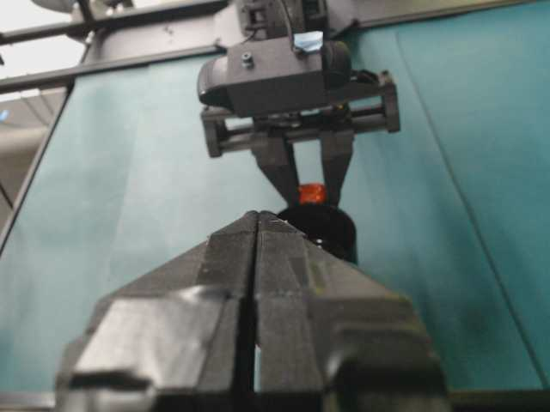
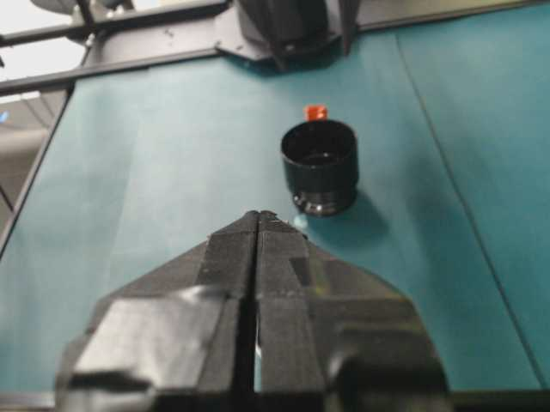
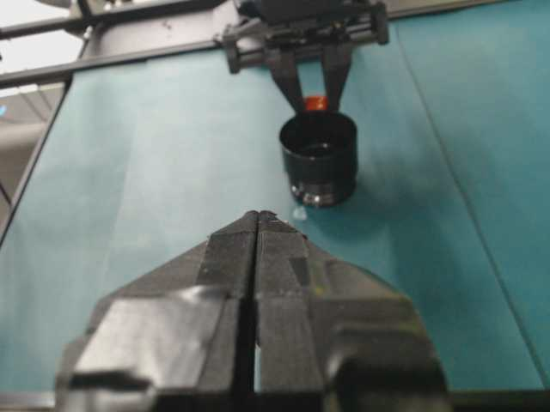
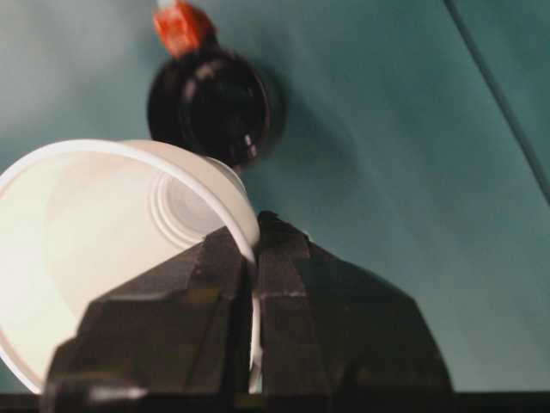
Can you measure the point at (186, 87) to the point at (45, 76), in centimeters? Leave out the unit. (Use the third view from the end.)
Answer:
24
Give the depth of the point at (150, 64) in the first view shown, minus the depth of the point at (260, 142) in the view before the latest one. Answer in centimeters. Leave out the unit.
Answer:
18
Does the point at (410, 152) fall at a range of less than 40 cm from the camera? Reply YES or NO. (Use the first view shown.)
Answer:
NO
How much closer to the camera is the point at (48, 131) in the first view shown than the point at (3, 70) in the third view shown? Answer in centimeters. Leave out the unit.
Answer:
14
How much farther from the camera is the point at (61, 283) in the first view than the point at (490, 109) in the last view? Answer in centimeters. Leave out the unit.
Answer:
16
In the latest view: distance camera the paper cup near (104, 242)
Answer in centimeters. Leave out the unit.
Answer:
15
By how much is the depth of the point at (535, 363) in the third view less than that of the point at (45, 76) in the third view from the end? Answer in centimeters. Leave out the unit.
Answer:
42
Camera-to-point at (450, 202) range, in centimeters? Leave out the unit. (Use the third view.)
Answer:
48
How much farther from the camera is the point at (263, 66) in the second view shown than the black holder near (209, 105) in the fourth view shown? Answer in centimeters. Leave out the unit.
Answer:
38
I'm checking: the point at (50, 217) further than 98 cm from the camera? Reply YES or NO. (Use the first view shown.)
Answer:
NO
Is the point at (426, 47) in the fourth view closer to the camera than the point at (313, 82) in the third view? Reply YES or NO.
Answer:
YES
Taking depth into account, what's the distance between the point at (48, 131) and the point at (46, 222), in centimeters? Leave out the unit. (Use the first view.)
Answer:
18
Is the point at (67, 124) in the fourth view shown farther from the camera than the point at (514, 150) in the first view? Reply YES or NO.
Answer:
NO
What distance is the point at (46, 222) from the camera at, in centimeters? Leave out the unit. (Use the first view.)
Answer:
55
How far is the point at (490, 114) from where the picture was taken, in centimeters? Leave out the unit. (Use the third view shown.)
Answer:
57
